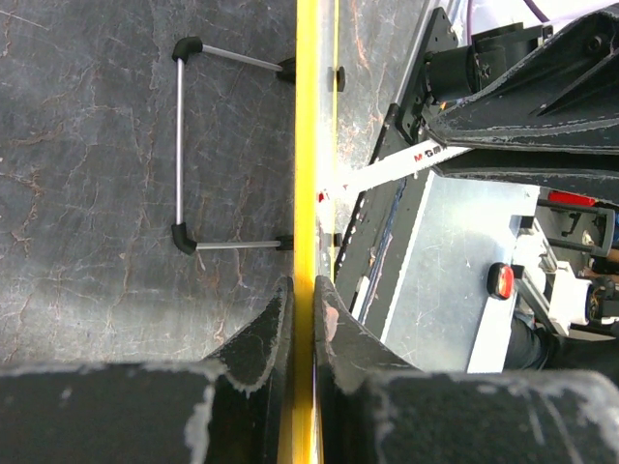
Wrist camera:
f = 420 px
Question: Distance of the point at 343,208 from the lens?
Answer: 45.3 cm

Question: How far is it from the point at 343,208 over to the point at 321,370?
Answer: 38.5 cm

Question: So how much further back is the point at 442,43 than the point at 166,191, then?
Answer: 26.8 cm

